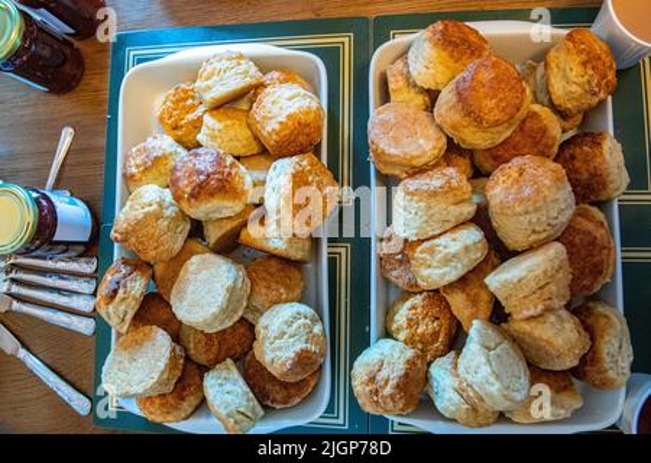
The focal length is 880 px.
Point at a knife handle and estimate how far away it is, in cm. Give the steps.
Pixel: (57, 384)
Edges: (19, 350), (90, 411)
Size in the image = sqrt((90 - 19)^2 + (411 - 350)^2) = 94 px
Actual size ≈ 9.3 cm
Distance = focal length * actual size / size in the image = 880 * 9.3 / 94 = 87.1 cm
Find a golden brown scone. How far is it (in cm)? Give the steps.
Pixel: (483, 103)
Edges: (447, 133), (518, 74)
Size in the image = sqrt((518 - 447)^2 + (133 - 74)^2) = 92 px
Actual size ≈ 7.6 cm
Distance = focal length * actual size / size in the image = 880 * 7.6 / 92 = 72.7 cm
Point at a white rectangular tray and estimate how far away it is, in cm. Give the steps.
Pixel: (381, 217)
Edges: (470, 23), (522, 431)
Size in the image = sqrt((522 - 470)^2 + (431 - 23)^2) = 411 px
Actual size ≈ 36.3 cm
Distance = focal length * actual size / size in the image = 880 * 36.3 / 411 = 77.7 cm
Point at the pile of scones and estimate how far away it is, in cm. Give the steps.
Pixel: (496, 232)
Edges: (488, 44), (491, 423)
Size in the image = sqrt((491 - 488)^2 + (423 - 44)^2) = 379 px
Actual size ≈ 31.8 cm
Distance = focal length * actual size / size in the image = 880 * 31.8 / 379 = 73.8 cm
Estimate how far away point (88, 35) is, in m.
0.921
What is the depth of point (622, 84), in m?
0.836
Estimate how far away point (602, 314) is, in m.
0.742
